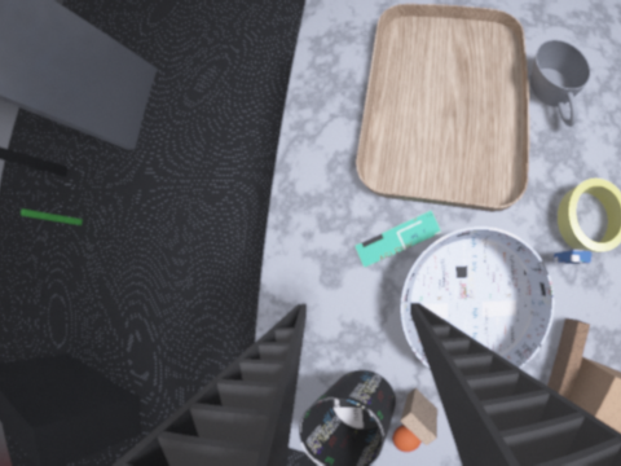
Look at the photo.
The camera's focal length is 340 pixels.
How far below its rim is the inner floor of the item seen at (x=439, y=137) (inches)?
1.3 inches
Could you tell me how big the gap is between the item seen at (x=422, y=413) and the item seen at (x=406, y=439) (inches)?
0.7 inches
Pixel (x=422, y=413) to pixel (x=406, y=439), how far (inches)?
2.4 inches
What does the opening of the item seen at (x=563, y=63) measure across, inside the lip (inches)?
3.2 inches
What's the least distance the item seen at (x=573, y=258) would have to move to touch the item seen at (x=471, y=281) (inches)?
1.5 inches
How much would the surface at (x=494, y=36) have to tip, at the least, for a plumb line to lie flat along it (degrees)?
90 degrees
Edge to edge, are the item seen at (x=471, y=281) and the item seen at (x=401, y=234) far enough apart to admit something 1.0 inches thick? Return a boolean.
False
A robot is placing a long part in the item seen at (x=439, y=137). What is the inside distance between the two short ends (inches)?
12.8 inches
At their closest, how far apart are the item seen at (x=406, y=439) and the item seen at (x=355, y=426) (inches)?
0.5 inches
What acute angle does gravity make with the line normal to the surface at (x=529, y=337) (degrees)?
87 degrees
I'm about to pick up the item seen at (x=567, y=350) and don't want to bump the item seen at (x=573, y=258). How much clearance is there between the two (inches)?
2.9 inches
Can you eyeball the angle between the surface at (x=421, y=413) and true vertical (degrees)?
1 degree
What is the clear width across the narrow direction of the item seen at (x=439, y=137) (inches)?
9.1 inches
